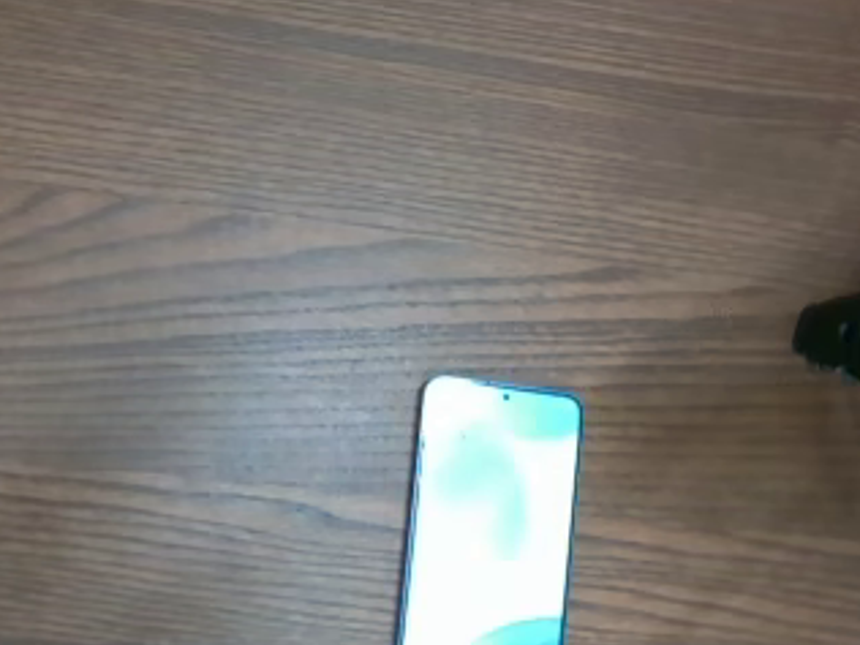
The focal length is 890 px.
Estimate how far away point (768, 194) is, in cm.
43.9
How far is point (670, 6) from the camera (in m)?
0.437
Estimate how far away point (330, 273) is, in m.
0.403
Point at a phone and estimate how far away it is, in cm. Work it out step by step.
Location: (499, 428)
Edge pixels: (407, 553), (567, 568)
Apparent size = sqrt((567 - 407)^2 + (568 - 553)^2) = 161 px
Real size: about 7.4 cm
Depth = focal length * real size / apparent size = 890 * 7.4 / 161 = 40.9 cm
